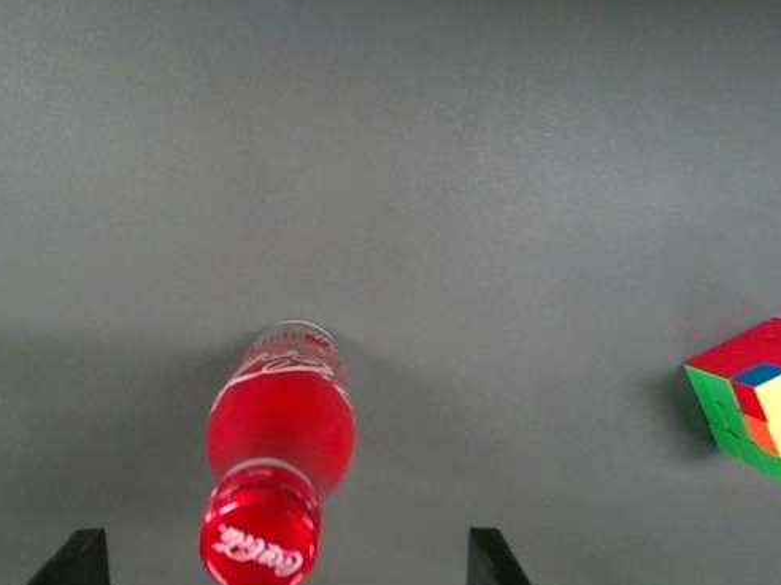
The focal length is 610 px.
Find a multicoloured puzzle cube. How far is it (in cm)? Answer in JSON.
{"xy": [761, 401], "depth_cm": 27.8}
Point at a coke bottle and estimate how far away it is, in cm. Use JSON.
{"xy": [277, 457], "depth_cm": 16.0}
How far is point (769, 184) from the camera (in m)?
0.316
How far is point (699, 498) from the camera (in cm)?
34.1
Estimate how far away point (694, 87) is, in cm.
30.7
